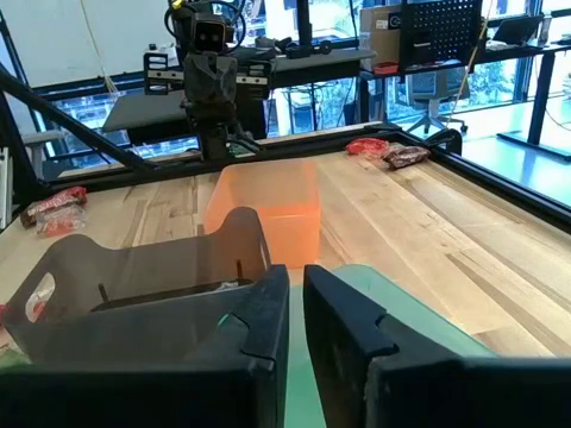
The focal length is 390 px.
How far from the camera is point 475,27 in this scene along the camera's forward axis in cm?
233.9

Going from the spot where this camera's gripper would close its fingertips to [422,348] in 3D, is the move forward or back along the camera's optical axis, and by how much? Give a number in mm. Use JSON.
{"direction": "back", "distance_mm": 47}

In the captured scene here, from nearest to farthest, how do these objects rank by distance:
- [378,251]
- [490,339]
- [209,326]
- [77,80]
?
[209,326] < [490,339] < [378,251] < [77,80]

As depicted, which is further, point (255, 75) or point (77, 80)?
point (77, 80)

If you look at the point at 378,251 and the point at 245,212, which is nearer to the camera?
the point at 245,212

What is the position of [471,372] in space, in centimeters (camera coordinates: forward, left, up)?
(3.6, -1.7, -1.5)

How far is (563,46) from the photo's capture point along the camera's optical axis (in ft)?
8.52

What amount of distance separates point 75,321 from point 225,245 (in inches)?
6.86

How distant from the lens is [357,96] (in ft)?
9.23

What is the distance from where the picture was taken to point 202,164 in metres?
0.74

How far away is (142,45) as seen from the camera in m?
2.88

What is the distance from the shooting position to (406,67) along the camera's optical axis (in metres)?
2.35

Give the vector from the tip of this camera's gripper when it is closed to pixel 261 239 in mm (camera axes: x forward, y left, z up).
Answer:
(234, 27, -4)

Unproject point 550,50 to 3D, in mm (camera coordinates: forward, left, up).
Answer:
(2562, -1695, 1051)

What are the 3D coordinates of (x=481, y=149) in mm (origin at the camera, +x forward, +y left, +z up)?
(3302, -1626, 540)

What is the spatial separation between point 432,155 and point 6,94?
0.80 meters

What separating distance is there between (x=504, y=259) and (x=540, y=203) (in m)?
0.13

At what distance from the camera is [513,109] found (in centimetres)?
390.3

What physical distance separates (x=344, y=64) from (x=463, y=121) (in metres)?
2.98

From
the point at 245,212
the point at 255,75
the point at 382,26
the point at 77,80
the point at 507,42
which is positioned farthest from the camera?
the point at 77,80

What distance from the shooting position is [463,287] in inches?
14.61

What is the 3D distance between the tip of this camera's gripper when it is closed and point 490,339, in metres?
0.27

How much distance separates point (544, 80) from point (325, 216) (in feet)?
11.05

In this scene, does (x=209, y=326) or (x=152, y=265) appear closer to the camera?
(x=209, y=326)

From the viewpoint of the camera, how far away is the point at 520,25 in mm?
2485

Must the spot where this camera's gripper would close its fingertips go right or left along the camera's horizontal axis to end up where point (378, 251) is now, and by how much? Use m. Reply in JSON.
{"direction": "right", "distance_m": 0.100}

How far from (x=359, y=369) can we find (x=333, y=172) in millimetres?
626
